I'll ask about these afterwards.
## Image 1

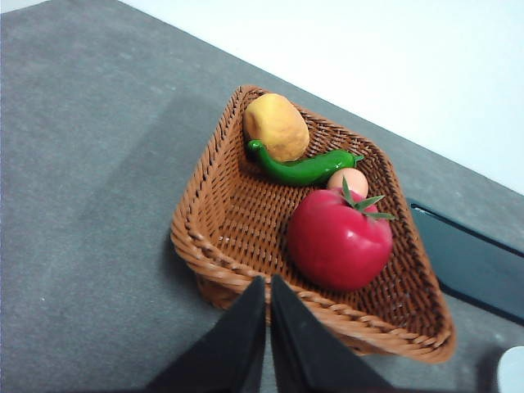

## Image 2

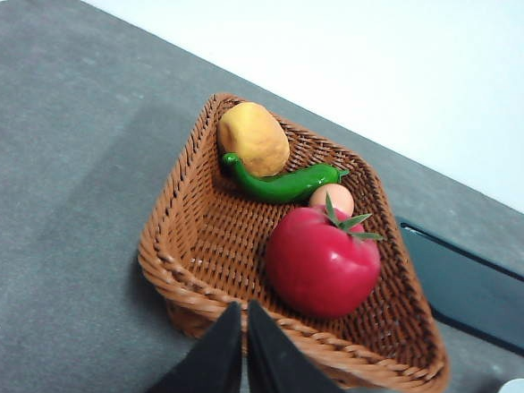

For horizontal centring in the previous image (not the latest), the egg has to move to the left.
